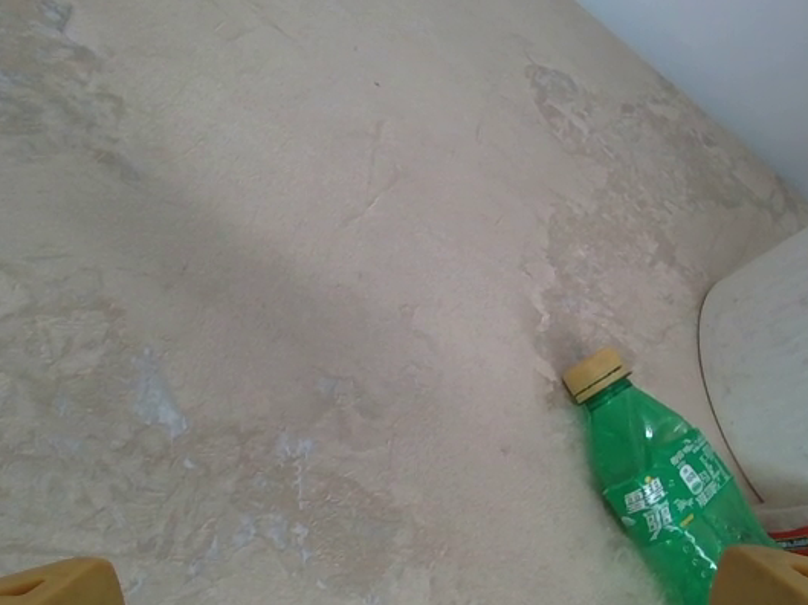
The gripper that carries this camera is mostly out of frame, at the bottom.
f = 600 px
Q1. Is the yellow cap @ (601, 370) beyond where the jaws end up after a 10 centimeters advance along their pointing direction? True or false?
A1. true

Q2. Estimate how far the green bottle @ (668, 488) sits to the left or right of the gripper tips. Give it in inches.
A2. right 5 inches

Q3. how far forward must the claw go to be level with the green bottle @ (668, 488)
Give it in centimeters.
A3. 16 centimeters

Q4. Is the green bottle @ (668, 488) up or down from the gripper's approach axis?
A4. down

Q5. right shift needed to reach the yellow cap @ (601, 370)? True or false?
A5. true

